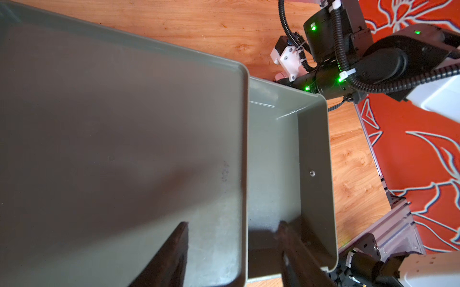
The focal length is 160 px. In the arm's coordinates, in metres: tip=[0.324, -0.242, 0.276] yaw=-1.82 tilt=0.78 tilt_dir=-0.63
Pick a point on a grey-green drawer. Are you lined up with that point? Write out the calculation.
Grey-green drawer: pixel (271, 161)
Spot straight below the gripper: (213, 214)
Gap right in the picture ≈ 0.096 m
Gap up in the picture ≈ 0.052 m
Picture right, in the arm's axes = (cos(yaw), sin(yaw)) = (cos(-1.82), sin(-1.82)) = (-0.247, -0.969)
Picture up, in the arm's axes = (-sin(yaw), cos(yaw)) = (0.969, -0.247)
Move = gap right * picture right + gap up * picture up = 0.096 * (-0.247, -0.969) + 0.052 * (0.969, -0.247) = (0.027, -0.106) m
Goal = tip + move = (0.324, -0.242) + (0.027, -0.106) = (0.351, -0.348) m
Length of the move = sqrt(0.027^2 + (-0.106)^2) = 0.109 m
Lined up (within 0.02 m)? 0.109 >= 0.02, so no
